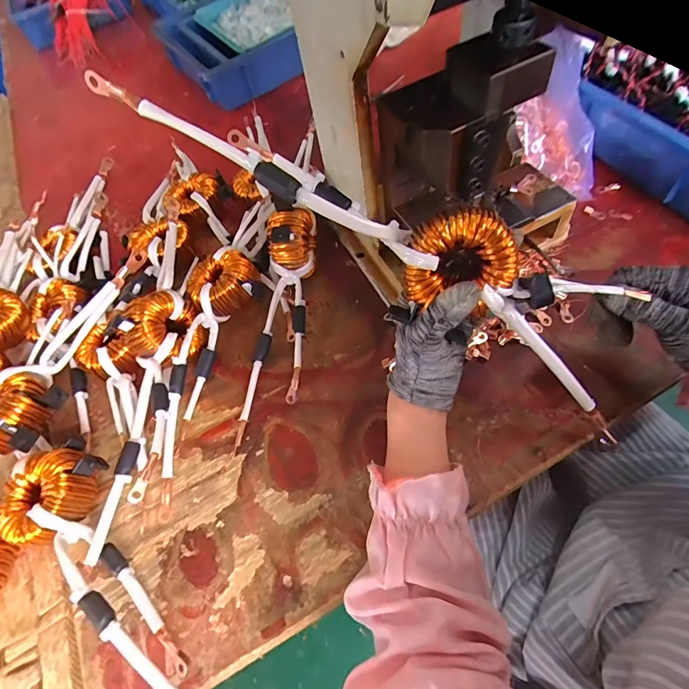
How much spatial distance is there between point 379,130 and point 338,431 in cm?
27.5

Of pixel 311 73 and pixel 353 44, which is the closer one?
pixel 353 44

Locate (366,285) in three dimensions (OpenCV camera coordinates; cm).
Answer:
(2.7, -7.0, 47.2)

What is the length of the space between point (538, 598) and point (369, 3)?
48.0 centimetres

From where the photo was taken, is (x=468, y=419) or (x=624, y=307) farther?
(x=468, y=419)

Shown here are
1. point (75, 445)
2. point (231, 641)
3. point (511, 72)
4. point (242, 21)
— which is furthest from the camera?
point (242, 21)

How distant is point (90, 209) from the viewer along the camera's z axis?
0.554 metres

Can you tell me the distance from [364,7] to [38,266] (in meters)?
0.488

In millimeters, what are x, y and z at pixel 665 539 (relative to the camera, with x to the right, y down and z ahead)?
(289, 176, 358)

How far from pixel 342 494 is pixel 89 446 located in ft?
0.878

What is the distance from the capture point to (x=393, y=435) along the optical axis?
12.22 inches

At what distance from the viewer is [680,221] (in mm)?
422

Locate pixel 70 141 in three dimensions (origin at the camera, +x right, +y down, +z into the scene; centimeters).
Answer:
(-52.3, -38.8, 75.8)

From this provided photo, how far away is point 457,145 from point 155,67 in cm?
83.1

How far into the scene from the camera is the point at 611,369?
1.230 feet

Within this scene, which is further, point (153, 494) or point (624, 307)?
point (153, 494)

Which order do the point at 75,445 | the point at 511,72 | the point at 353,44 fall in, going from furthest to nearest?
the point at 75,445 > the point at 353,44 > the point at 511,72

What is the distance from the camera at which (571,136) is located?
0.441 meters

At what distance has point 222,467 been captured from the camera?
1.266 ft

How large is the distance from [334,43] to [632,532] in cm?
50.7

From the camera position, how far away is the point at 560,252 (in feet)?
1.443

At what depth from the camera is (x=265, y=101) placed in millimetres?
711

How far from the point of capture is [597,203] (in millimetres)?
457
